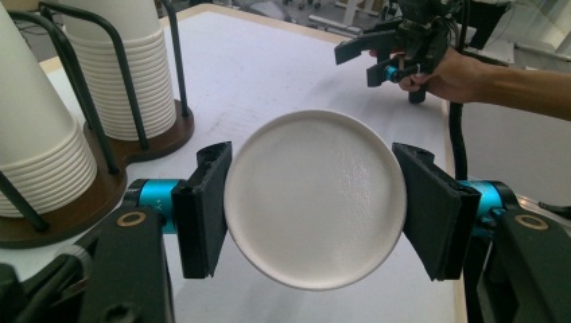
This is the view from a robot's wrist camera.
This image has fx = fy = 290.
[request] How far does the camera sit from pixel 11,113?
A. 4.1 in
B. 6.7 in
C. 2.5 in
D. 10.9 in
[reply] B.
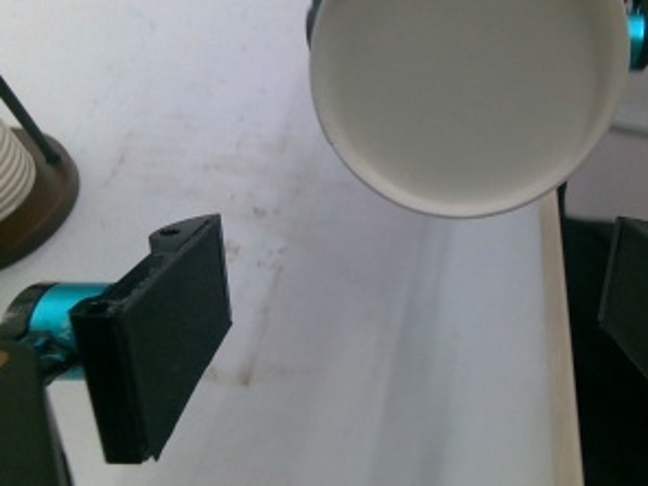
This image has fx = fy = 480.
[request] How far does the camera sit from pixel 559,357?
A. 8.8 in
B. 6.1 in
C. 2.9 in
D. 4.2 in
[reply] A.
